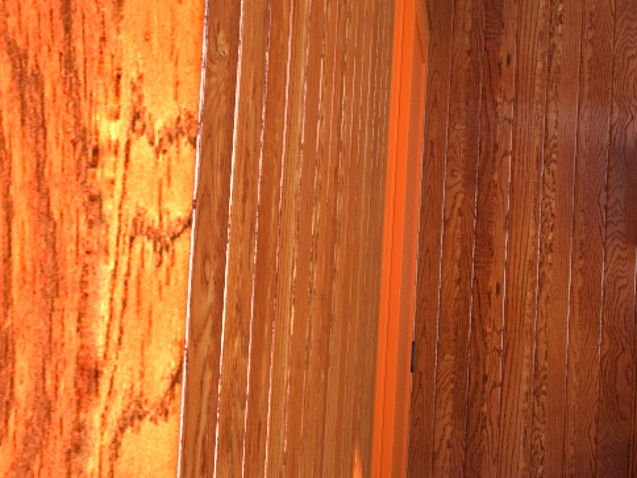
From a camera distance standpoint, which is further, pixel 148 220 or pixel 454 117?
pixel 454 117

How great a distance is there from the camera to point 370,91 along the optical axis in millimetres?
2080

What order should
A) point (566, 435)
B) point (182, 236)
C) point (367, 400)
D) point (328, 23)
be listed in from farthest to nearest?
point (566, 435) → point (367, 400) → point (328, 23) → point (182, 236)

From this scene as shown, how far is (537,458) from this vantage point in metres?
4.14

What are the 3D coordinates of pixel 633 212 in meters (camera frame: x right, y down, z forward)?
(1.15, -0.10, 4.18)

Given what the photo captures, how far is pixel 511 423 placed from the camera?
164 inches

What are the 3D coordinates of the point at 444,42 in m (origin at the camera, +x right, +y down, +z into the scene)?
(0.47, -0.73, 4.33)

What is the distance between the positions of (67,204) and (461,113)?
354cm

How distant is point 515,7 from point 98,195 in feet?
12.0

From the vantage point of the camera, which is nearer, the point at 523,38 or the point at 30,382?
the point at 30,382

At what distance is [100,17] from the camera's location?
87 cm

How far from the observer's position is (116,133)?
2.82ft

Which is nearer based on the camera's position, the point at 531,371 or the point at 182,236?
the point at 182,236

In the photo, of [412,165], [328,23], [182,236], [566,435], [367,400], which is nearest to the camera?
[182,236]

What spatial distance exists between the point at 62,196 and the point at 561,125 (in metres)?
3.57

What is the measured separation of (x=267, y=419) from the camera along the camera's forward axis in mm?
1177

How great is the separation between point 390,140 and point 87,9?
243cm

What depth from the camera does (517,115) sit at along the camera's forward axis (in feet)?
14.0

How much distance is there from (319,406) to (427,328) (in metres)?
2.70

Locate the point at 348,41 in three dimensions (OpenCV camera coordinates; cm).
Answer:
(4, -29, 172)

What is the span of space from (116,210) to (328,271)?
77 cm

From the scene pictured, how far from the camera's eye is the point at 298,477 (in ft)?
4.60

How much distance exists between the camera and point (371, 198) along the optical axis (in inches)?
86.4
